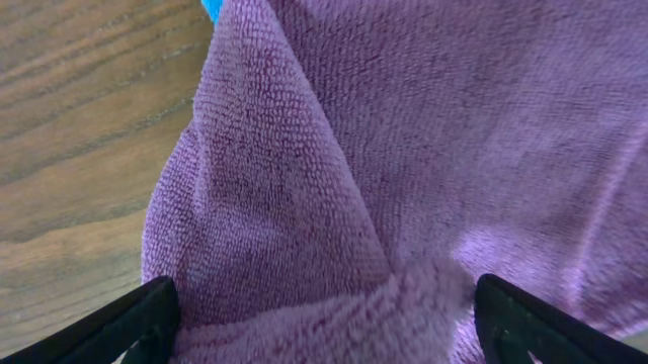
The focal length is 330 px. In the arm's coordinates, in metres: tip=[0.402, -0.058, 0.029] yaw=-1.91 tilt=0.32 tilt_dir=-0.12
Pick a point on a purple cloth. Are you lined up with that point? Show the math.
Purple cloth: at (410, 152)
Going straight down, the gripper lands at: (320, 301)
Error right in the picture ≈ 0.027 m
Error up in the picture ≈ 0.043 m
Picture right, in the arm's axes = (cos(yaw), sin(yaw)) = (cos(-1.91), sin(-1.91)) = (-0.333, -0.943)
Picture up, in the arm's axes = (-sin(yaw), cos(yaw)) = (0.943, -0.333)
Move = error right × picture right + error up × picture up = 0.027 × (-0.333, -0.943) + 0.043 × (0.943, -0.333) = (0.032, -0.040) m
New position = tip + move = (0.402, -0.058) + (0.032, -0.040) = (0.434, -0.098) m
Length of the move = √(0.032² + (-0.040)²) = 0.051 m
Lined up (within 0.02 m)? 0.051 ≥ 0.02, so no
